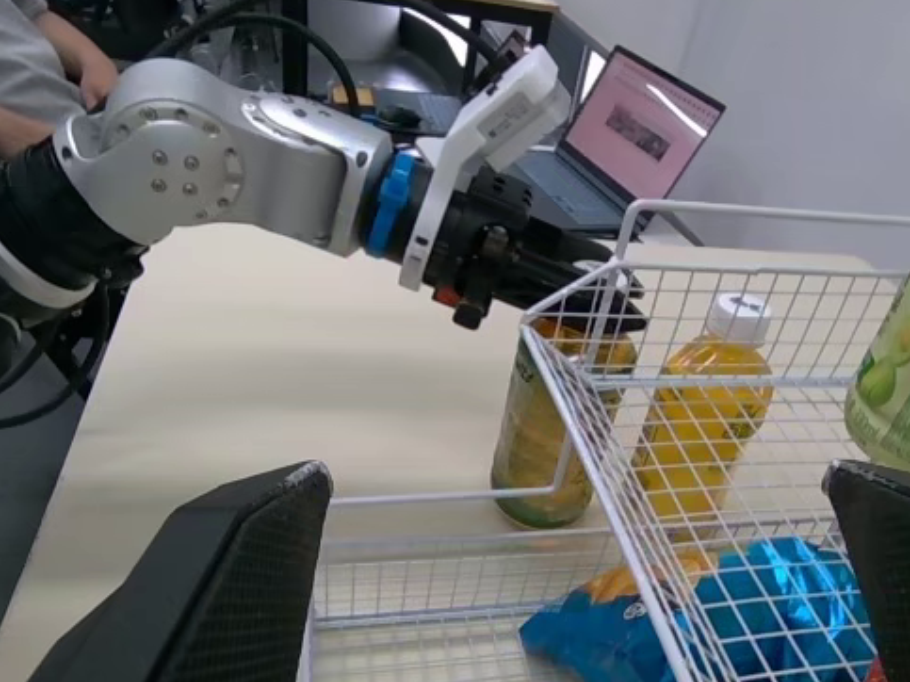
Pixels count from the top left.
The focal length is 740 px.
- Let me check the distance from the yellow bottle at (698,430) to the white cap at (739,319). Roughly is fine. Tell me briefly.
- About 6 cm, straight-line.
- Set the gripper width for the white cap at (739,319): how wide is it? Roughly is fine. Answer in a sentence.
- It's about 3 cm across.
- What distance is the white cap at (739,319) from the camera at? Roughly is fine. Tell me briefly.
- Somewhere near 35 cm.
